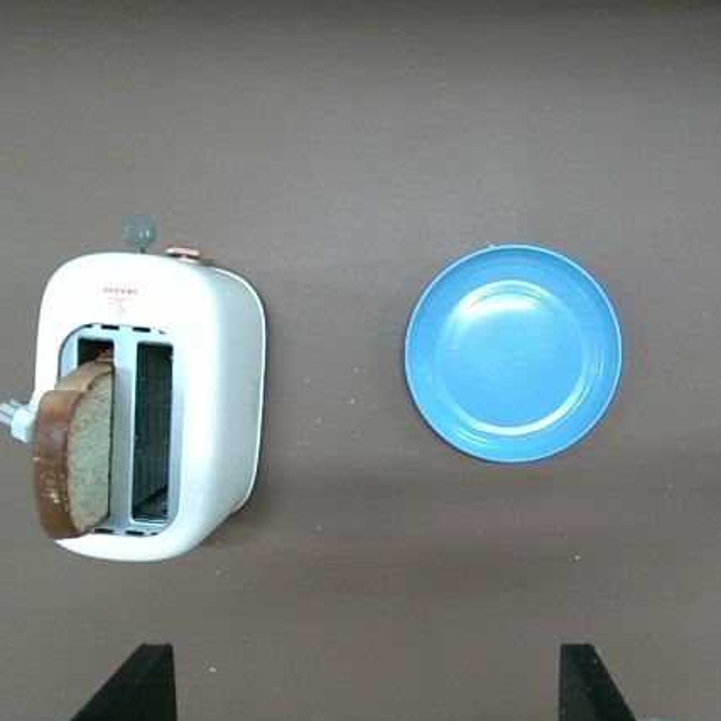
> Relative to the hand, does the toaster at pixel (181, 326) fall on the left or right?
left
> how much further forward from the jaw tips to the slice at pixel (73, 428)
23.5 cm
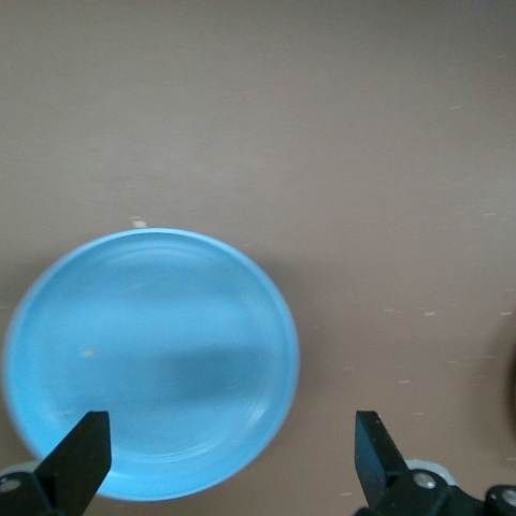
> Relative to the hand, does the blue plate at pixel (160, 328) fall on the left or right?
left
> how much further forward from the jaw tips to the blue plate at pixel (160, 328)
14.4 cm
